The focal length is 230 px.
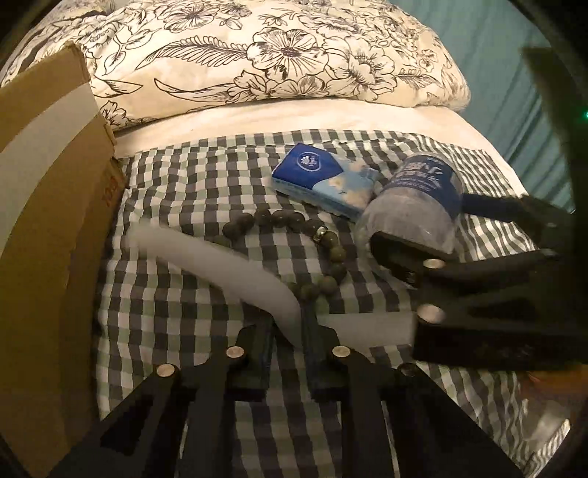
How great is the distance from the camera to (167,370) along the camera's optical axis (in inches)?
2.57

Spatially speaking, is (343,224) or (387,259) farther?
(343,224)

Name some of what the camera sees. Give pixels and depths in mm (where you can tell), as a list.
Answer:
- checked cloth (176, 191): 167 mm
- white foam strip (221, 263): 116 mm
- cardboard box (48, 206)

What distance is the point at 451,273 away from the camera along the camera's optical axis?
0.065 meters

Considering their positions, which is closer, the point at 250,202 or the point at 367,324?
the point at 367,324

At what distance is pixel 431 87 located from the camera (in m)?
0.265

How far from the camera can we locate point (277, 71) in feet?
0.684

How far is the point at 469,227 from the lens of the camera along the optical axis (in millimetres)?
165

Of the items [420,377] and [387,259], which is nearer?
[420,377]

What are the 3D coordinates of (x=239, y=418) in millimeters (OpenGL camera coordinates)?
(-24, -88, -95)

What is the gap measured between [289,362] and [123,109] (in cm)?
31.9

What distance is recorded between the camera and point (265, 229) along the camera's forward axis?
15.4cm

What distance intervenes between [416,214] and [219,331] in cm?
12.4

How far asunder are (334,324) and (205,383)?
8.2 cm

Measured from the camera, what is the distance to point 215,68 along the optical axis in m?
0.188

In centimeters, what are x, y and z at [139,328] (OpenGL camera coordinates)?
(-9.1, -4.7, -11.4)

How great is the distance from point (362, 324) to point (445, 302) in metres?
0.070

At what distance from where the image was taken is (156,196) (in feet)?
0.535
